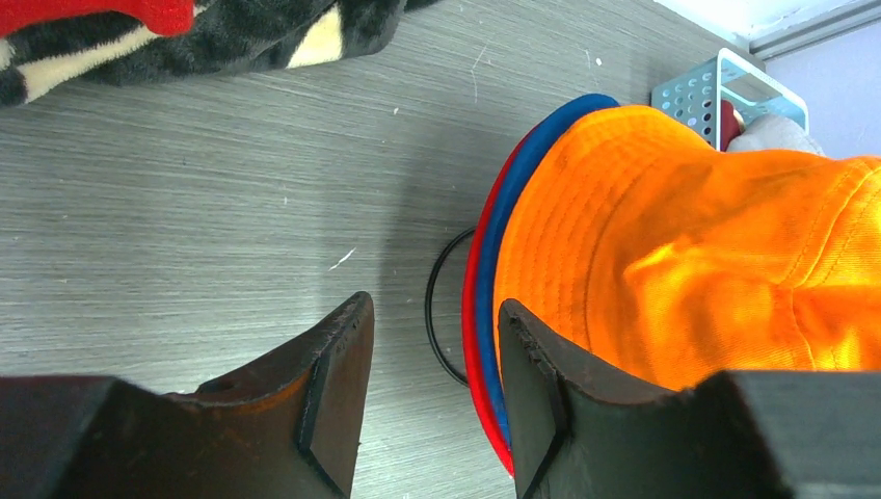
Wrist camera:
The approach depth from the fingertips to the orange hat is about 34 mm.
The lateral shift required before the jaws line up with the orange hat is 104 mm right.
